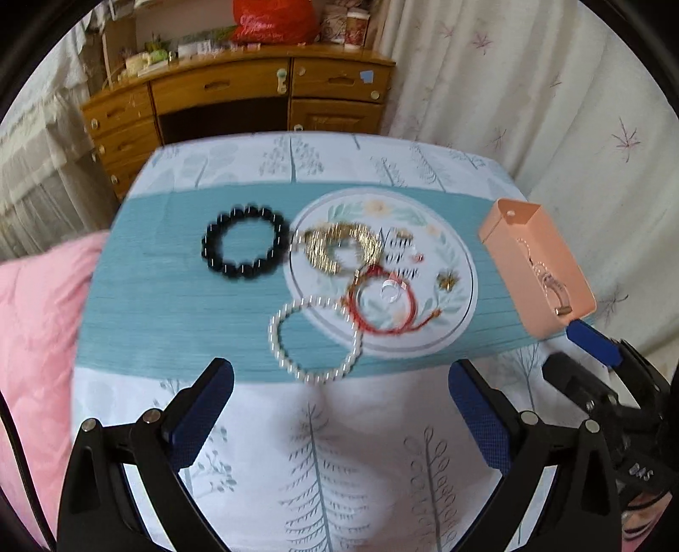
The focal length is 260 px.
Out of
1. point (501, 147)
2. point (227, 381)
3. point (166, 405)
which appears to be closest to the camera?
point (227, 381)

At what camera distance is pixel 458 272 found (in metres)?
0.259

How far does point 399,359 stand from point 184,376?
17.6 cm

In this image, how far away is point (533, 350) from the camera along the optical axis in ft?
0.729

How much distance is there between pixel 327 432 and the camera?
16.8cm

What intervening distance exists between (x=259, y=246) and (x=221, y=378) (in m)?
0.168

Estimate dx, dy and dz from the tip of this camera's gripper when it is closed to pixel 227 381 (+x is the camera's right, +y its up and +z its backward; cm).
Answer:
(-4.8, -0.7, 2.8)

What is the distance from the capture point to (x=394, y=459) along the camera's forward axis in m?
0.162

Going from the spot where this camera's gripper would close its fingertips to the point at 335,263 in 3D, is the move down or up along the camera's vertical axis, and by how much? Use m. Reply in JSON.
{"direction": "up", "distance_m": 0.057}

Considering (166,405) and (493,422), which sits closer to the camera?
(493,422)

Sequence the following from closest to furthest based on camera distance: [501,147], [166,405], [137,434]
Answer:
1. [137,434]
2. [166,405]
3. [501,147]

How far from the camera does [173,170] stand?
0.293 metres

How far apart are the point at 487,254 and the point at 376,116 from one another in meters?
0.806

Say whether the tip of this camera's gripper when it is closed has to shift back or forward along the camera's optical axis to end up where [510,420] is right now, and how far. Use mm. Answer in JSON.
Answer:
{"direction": "back", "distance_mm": 68}

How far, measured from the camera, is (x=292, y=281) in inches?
8.96

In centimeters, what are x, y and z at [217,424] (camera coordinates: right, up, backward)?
(-9.0, -10.1, -15.9)

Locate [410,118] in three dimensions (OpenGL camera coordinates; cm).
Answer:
(22.7, 53.3, -67.5)

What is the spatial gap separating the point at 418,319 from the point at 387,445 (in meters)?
0.111

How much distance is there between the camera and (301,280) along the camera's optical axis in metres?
0.230

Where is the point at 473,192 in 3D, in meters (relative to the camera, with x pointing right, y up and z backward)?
(0.211, 0.148, -0.347)

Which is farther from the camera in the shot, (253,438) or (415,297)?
(415,297)

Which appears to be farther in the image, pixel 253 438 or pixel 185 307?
pixel 185 307

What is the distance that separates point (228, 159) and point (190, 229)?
0.137 metres

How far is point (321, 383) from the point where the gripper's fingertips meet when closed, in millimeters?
68

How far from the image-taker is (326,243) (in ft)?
0.820

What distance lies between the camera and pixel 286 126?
0.819 metres

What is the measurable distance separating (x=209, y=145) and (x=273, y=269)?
271mm
